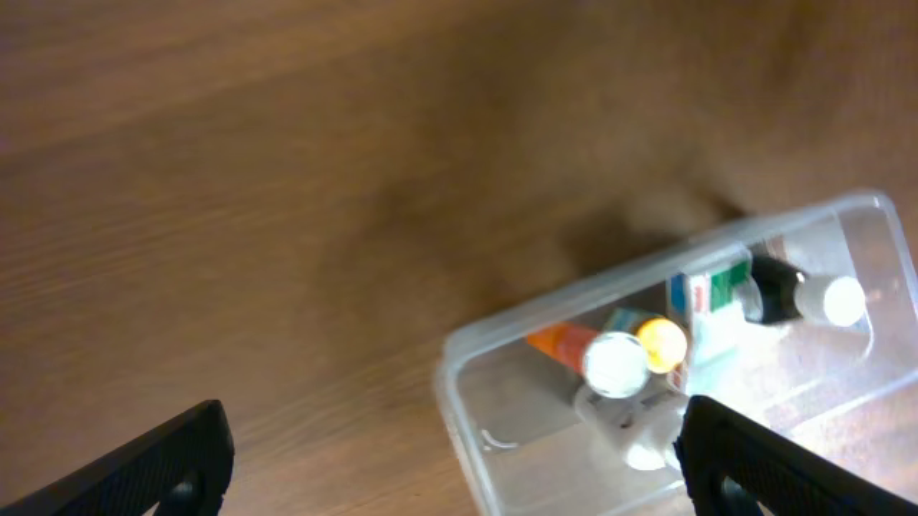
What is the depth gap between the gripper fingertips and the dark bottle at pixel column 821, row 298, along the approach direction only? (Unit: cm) 17.3 centimetres
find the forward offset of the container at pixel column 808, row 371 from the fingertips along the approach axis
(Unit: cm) 25.5 centimetres
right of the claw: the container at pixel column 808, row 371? yes
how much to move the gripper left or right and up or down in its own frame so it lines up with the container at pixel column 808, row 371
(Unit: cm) right: 31.0 centimetres, then down: 19.9 centimetres
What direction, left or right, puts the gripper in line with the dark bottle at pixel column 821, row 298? right
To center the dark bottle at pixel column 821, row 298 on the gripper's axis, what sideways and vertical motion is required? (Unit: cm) right: 22.1 centimetres, then down: 7.4 centimetres
